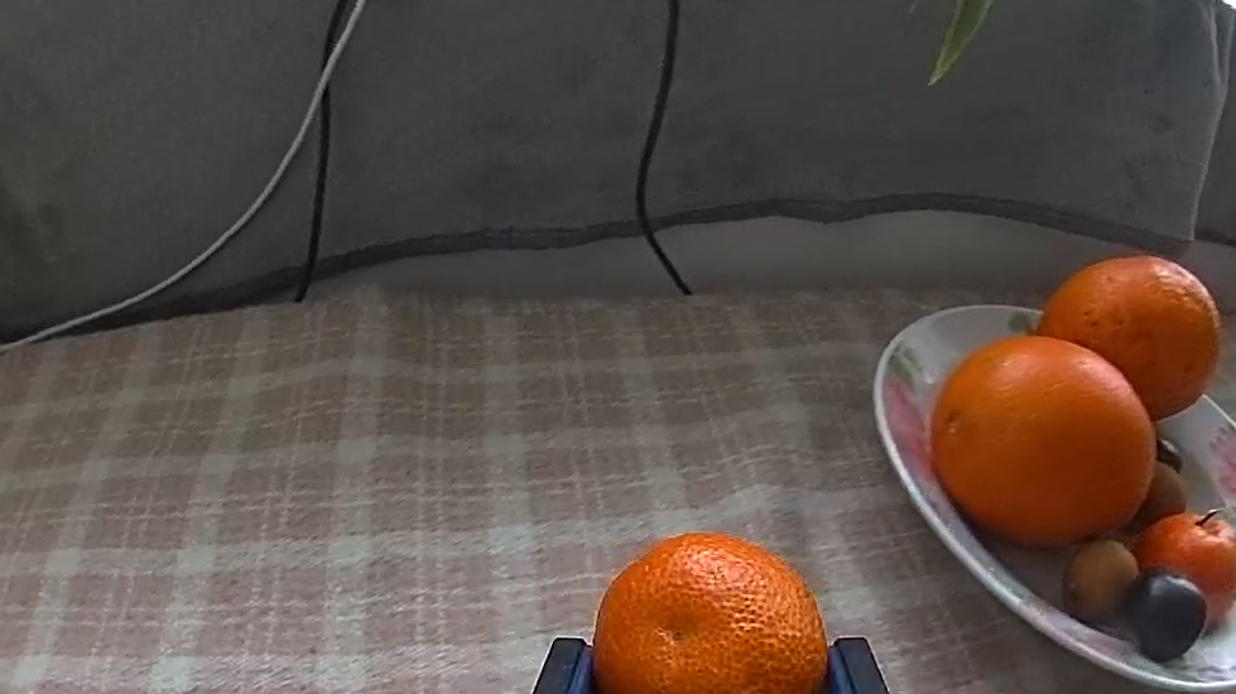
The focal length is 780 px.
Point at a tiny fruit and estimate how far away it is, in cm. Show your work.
Location: (708, 632)
Edge pixels: (592, 653), (826, 653)
Apparent span = 826 − 592 = 234 px
Real span ≈ 3.5 cm
Depth = focal length × real span ÷ apparent span = 780 × 3.5 ÷ 234 = 11.7 cm
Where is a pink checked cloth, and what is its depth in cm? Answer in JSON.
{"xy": [111, 598], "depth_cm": 17.2}
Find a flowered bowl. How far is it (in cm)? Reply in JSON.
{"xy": [1227, 478], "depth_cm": 26.4}
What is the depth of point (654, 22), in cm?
26.1
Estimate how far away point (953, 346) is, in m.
0.28
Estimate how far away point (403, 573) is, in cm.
20.3
